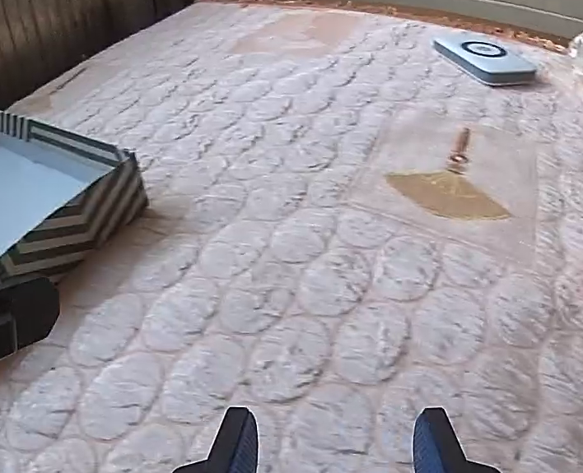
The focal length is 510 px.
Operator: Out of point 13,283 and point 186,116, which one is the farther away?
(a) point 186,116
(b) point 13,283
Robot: a
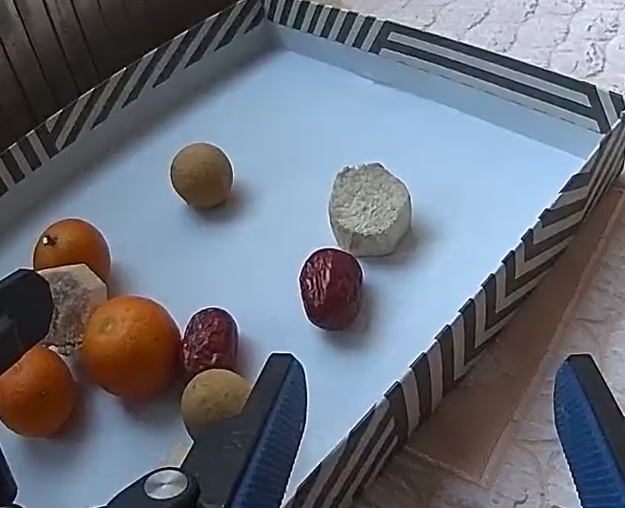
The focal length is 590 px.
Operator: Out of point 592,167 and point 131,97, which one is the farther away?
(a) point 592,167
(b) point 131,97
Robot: b
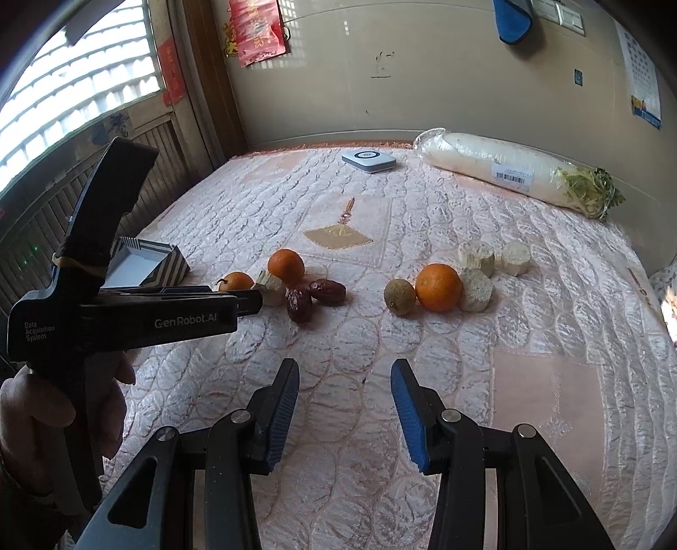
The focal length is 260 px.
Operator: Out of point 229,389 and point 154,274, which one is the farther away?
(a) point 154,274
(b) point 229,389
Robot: a
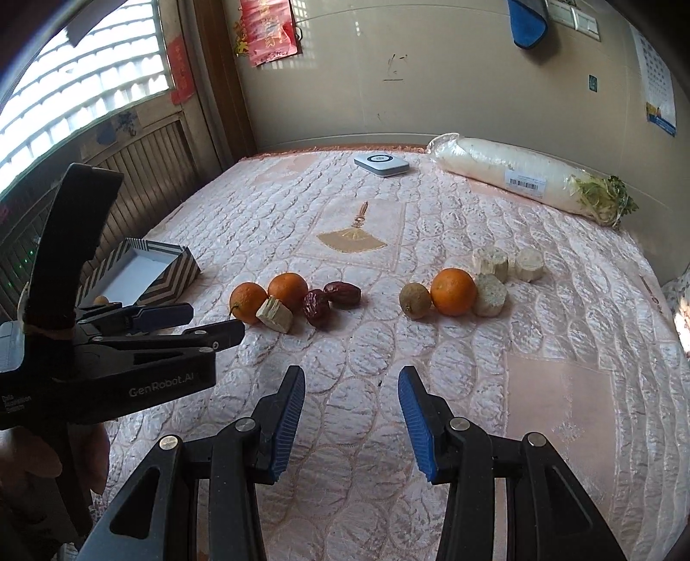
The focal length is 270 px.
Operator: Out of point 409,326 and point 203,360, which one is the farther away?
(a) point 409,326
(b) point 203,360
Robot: a
